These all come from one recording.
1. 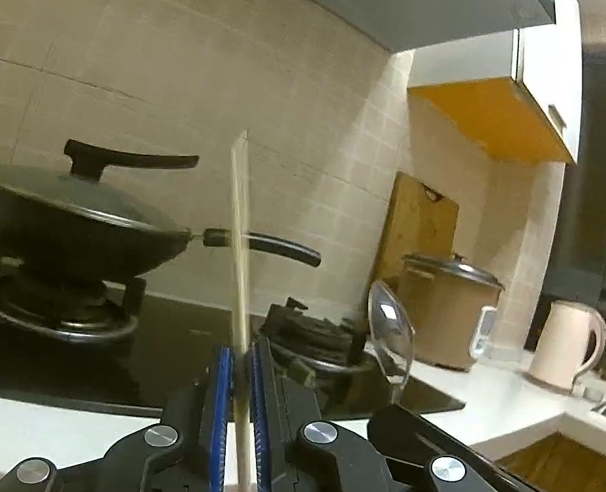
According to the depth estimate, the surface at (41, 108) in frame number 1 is twenty-four inches from the camera.
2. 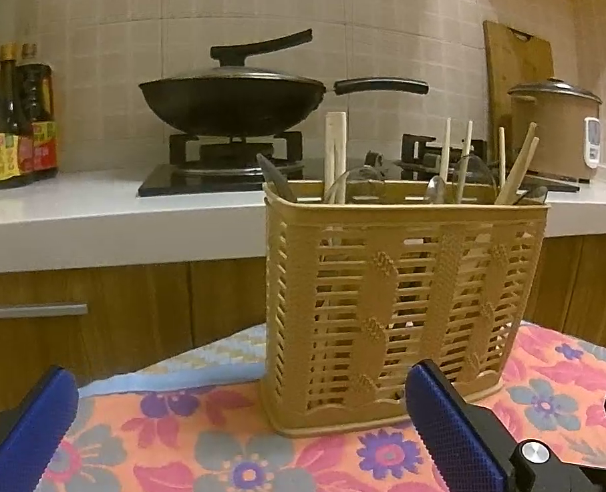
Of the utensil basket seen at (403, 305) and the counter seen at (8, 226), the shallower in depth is the utensil basket.
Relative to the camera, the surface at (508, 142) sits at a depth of forty-three inches.
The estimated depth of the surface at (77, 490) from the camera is seven inches.
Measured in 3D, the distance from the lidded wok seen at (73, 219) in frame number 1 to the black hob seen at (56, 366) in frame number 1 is five inches.
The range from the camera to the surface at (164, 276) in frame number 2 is fifteen inches.
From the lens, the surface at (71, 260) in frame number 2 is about thirteen inches away.
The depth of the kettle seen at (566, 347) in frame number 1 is thirty-seven inches.
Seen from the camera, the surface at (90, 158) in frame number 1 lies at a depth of eighteen inches.
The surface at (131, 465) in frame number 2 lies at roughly eight inches from the camera.
